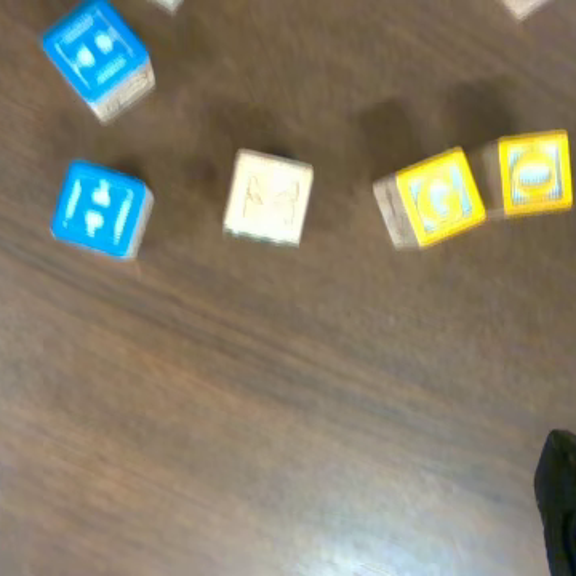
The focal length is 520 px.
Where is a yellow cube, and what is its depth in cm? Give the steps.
Location: (434, 184)
Endpoints: (416, 166), (445, 237)
Apparent span = sqrt((445 - 416)^2 + (237 - 166)^2) = 77 px
Actual span: about 3.1 cm
Distance from the camera = focal length * actual span / apparent span = 520 * 3.1 / 77 = 20.9 cm
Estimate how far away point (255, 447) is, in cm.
24.3
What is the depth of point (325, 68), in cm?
23.2
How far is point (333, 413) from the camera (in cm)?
24.4
